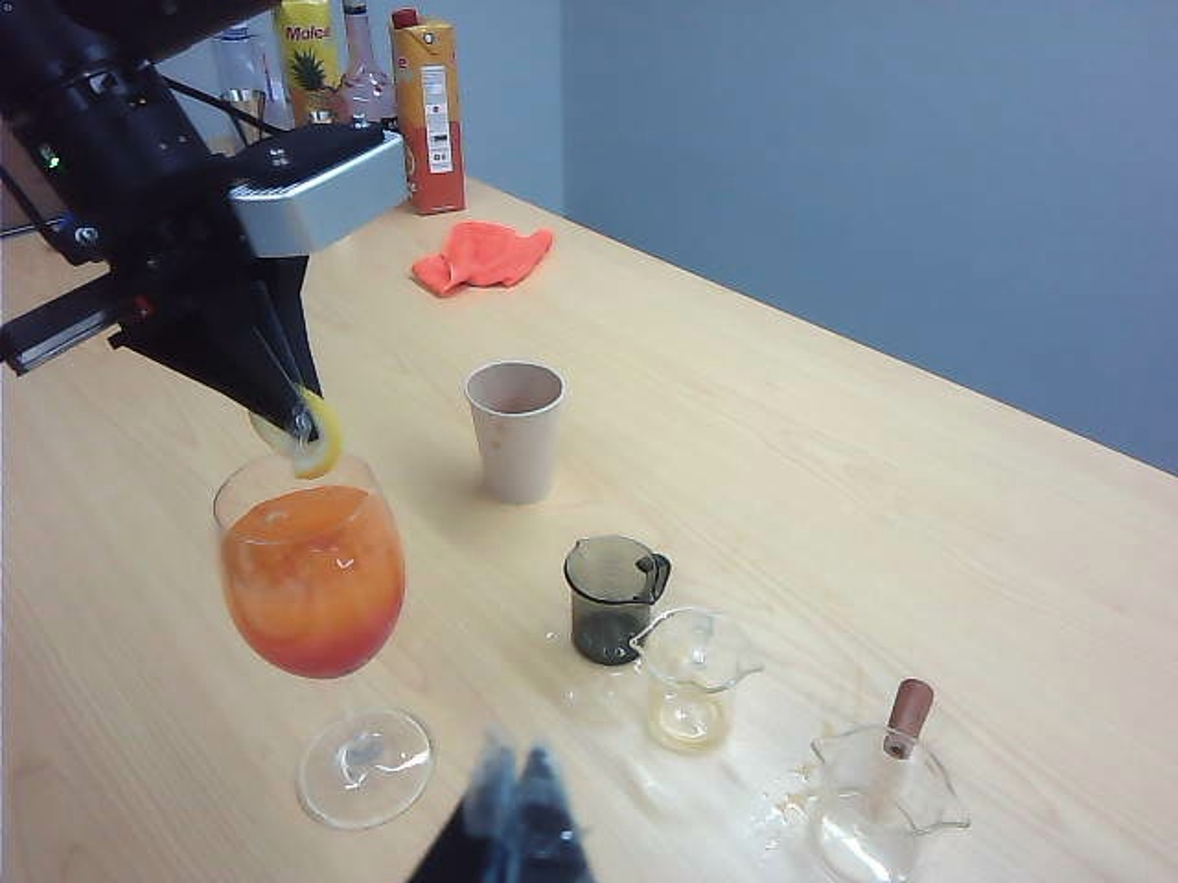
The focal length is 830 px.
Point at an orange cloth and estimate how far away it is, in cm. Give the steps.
Position in the image: (485, 256)
Edges: (413, 264), (553, 244)
Span in the image = sqrt((553 - 413)**2 + (264 - 244)**2) = 141 px
True span ~ 17.5 cm
Distance from the camera = focal length * true span / span in the image = 830 * 17.5 / 141 = 103.0 cm
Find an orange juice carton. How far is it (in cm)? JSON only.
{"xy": [429, 111], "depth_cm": 107.4}
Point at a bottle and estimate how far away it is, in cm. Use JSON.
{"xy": [306, 56], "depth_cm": 111.5}
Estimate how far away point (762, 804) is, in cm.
45.8
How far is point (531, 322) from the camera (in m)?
0.90
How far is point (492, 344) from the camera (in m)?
0.86
